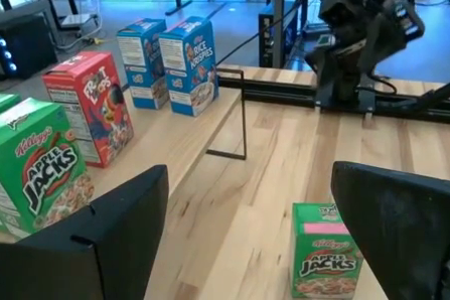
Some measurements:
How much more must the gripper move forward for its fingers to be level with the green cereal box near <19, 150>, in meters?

Approx. 0.134 m.

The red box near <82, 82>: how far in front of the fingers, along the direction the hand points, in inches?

Approx. 9.4 in.

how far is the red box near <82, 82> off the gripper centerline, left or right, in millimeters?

Left: 155 mm.

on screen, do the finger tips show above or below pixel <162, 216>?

Above.

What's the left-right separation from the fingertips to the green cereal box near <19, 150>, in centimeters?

Left: 16.7 cm.

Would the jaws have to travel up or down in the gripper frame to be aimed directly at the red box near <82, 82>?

Down.

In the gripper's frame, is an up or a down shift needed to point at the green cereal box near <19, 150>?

Down.

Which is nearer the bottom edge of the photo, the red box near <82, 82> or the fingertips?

The fingertips.

